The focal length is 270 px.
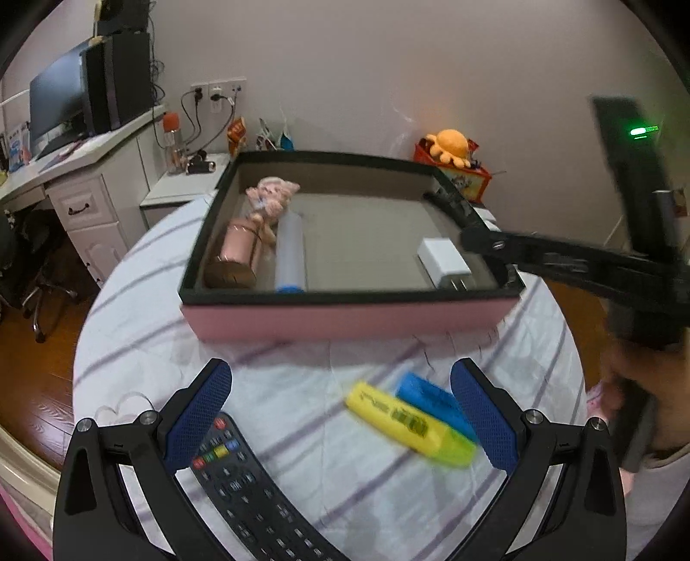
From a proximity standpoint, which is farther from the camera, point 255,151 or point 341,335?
point 255,151

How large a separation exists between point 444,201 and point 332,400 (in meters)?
0.29

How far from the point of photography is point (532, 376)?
7.84 inches

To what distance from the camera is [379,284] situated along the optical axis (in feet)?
0.82

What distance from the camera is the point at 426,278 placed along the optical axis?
265mm

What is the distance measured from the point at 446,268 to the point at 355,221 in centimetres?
12.5

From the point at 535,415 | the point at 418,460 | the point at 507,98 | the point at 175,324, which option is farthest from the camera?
the point at 507,98

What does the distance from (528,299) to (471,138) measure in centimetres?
116.9

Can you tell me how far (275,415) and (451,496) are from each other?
141 millimetres

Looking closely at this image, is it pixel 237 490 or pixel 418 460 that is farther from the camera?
pixel 418 460

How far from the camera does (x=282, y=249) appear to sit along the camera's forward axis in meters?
0.23

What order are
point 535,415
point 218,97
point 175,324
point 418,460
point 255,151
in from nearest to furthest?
point 535,415 < point 418,460 < point 175,324 < point 255,151 < point 218,97

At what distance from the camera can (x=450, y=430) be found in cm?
15.6

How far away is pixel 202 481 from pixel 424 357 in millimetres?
193

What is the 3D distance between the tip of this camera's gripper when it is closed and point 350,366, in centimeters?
7.2

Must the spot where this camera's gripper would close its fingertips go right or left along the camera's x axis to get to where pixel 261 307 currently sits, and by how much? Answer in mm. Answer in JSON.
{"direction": "left", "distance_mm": 50}

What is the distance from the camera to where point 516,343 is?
0.736ft

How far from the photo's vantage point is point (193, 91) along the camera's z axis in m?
0.76

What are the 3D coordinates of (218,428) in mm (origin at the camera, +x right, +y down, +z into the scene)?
(-78, 94, 141)

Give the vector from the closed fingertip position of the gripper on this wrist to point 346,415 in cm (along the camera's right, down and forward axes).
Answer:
(0.6, 5.8, 3.9)

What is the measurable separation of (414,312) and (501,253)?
0.256 feet

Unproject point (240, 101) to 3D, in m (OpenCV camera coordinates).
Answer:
(-0.405, -0.755, 0.857)

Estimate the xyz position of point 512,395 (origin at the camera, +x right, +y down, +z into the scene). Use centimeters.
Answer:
(15.6, 10.1, 18.6)

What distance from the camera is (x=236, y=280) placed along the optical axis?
0.20 metres

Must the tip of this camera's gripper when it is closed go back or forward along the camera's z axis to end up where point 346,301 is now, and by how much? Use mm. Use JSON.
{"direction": "forward", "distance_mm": 44}

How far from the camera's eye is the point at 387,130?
39.86 inches

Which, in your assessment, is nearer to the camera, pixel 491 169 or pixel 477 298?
pixel 477 298
